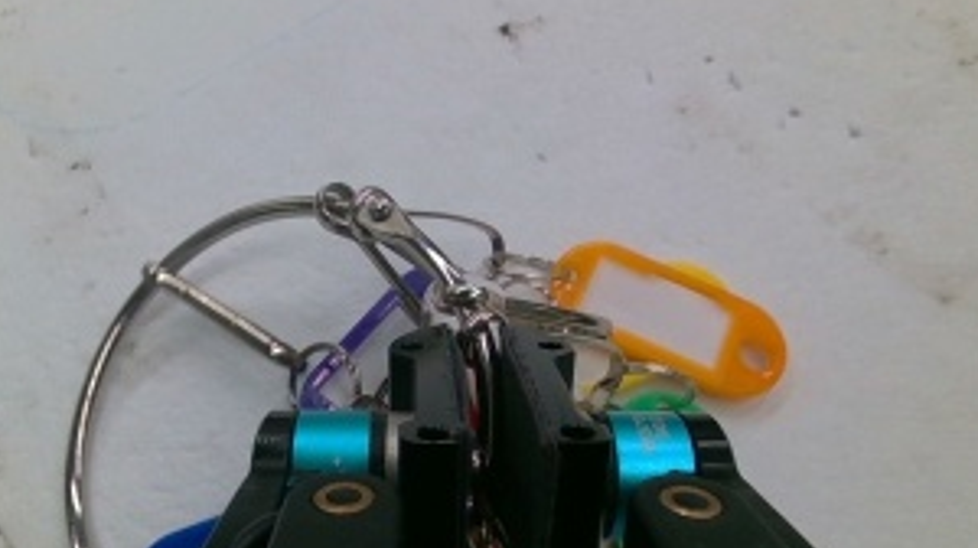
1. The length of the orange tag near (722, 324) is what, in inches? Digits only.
2.0
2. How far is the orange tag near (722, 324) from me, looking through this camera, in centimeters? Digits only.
14.6
